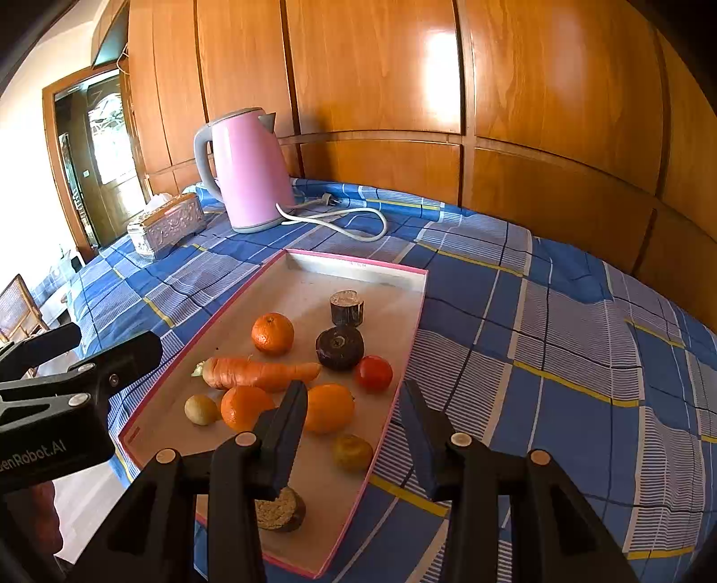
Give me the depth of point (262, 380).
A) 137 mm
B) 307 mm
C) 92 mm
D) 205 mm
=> D)
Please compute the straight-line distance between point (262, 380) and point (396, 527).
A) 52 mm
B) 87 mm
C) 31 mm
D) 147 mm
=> D)
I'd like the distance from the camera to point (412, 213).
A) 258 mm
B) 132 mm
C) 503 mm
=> C)
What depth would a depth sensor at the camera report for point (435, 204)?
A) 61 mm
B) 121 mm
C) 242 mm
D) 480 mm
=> D)
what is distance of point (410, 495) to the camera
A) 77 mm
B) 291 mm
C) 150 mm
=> C)
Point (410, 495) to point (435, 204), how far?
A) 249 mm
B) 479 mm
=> B)
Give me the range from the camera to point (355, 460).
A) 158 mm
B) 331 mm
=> A)
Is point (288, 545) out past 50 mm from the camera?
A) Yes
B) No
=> A)
